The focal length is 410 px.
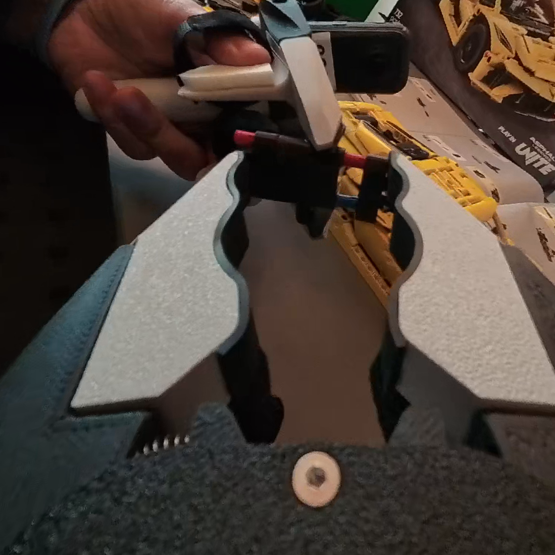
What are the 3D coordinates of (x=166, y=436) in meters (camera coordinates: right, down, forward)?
(-0.017, 0.024, 0.073)

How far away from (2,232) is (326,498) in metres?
0.190

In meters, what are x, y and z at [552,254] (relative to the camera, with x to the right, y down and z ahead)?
(0.272, -0.023, 0.374)

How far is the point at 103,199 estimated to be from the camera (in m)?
0.224

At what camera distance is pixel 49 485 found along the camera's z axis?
0.063 meters

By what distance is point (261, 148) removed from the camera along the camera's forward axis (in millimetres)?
135

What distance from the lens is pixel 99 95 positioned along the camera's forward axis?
198 millimetres

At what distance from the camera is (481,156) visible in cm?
45.1

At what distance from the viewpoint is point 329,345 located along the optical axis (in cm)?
24.7

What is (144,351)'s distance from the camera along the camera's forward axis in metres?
0.076

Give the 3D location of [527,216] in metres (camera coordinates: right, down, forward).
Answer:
(0.259, -0.063, 0.387)

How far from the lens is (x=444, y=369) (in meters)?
0.067

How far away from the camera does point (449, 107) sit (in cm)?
53.2
